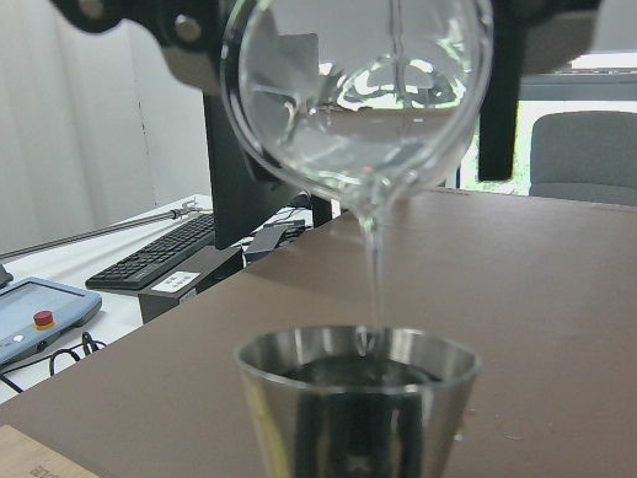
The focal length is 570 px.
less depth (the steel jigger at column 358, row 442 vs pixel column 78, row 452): steel jigger at column 358, row 442
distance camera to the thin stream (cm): 86
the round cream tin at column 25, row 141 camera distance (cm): not found
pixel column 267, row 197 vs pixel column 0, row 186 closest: pixel column 267, row 197
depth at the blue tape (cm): not visible
